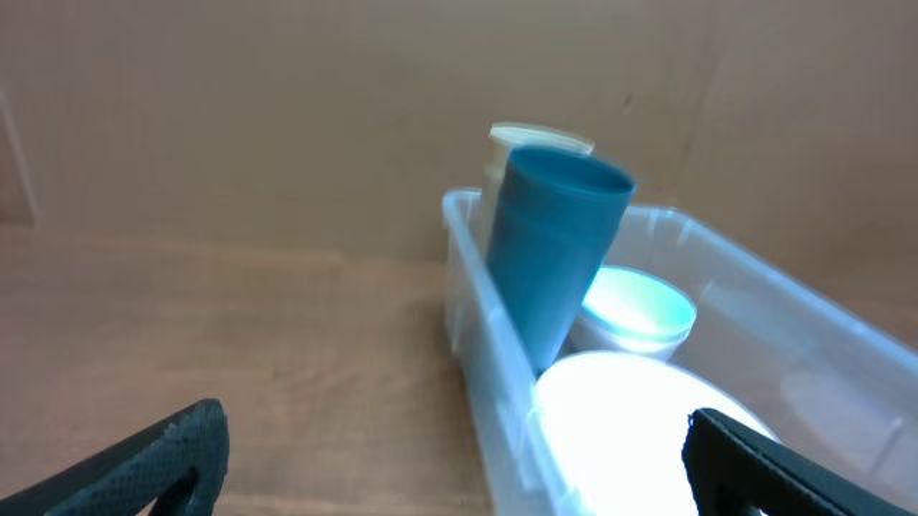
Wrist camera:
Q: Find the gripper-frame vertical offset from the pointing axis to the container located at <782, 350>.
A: down by 0.164 m
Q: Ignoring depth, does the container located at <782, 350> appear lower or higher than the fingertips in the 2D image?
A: higher
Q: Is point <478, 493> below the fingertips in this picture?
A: yes
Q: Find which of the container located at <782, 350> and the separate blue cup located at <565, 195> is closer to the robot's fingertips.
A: separate blue cup
